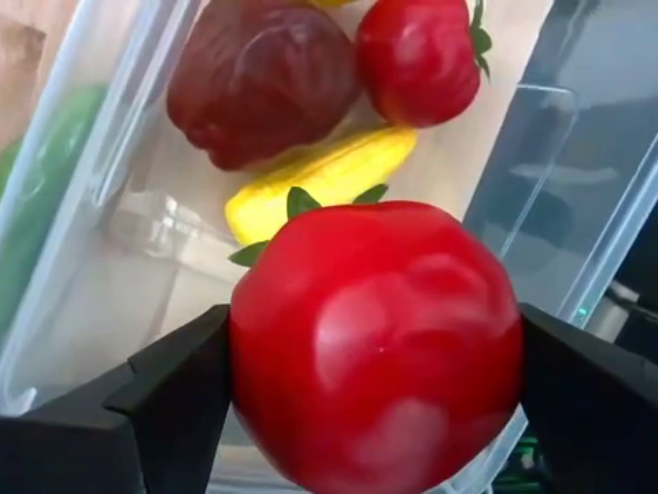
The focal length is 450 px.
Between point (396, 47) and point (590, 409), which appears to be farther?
point (396, 47)

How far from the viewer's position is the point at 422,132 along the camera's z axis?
0.975 feet

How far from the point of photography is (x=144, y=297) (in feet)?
0.854

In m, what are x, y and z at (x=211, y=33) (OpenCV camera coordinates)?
(-0.047, -0.086, 0.180)

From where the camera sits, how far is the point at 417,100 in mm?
237

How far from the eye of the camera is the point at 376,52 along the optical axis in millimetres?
224

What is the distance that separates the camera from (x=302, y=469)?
87mm

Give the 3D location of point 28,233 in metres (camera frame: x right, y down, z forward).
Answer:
(-0.069, -0.003, 0.102)

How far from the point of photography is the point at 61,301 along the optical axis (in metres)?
0.243

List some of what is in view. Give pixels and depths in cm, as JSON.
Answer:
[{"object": "red tomato", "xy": [370, 342], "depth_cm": 7.9}, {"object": "yellow banana", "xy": [320, 174], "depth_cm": 22.9}]

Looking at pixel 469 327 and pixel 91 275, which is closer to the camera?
pixel 469 327

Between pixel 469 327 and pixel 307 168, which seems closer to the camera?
pixel 469 327

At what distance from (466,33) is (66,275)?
0.247 meters

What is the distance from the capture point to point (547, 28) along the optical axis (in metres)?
0.307

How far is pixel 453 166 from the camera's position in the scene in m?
0.316

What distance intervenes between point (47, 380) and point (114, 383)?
233 mm

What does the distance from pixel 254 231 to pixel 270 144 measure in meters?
0.047
